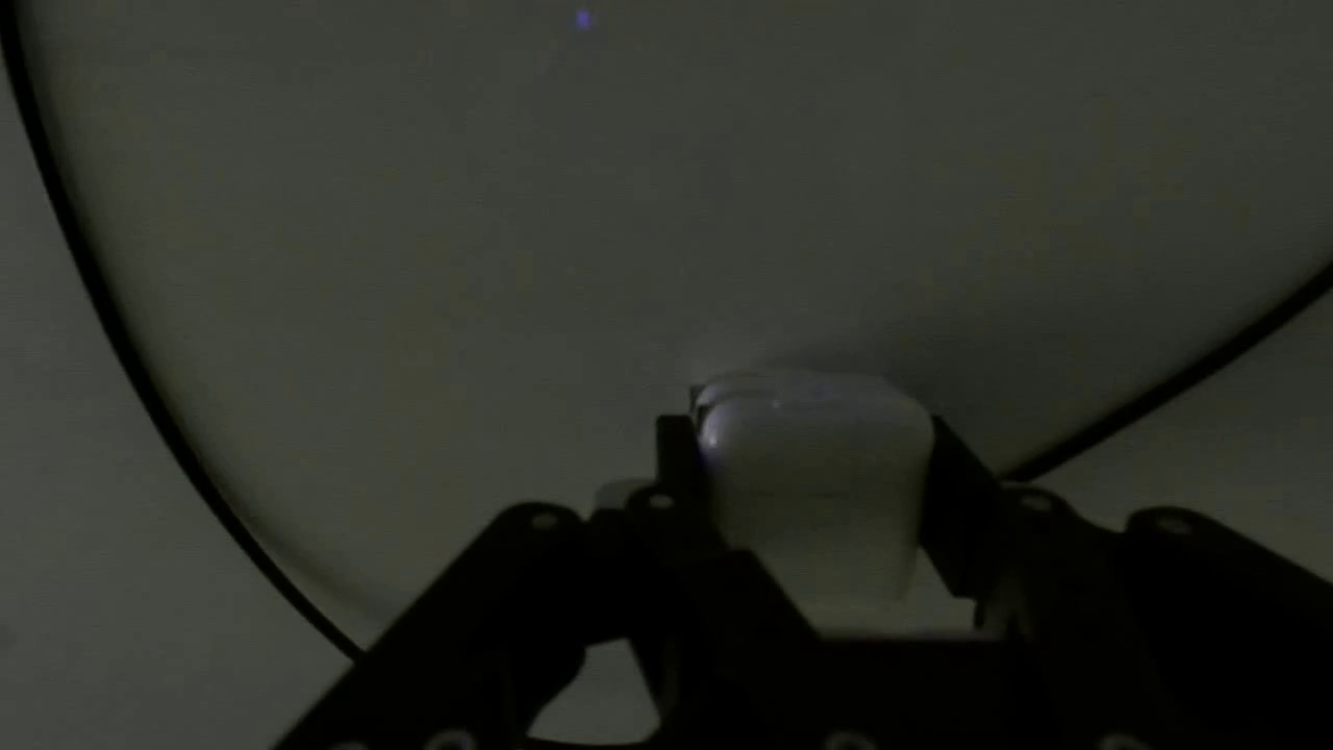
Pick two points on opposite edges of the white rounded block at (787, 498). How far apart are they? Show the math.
True size: about 4.1 cm
Edge pixels: (711, 494), (922, 506)
Apparent size = sqrt((922 - 711)^2 + (506 - 494)^2) = 211 px
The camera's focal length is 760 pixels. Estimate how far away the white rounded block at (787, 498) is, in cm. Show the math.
Depth = focal length * true size / apparent size = 760 * 4.1 / 211 = 14.8 cm
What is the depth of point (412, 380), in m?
0.184
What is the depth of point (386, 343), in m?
0.180
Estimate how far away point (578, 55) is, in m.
0.153
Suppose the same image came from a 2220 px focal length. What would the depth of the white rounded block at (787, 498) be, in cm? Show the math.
Depth = focal length * true size / apparent size = 2220 * 4.1 / 211 = 43.1 cm
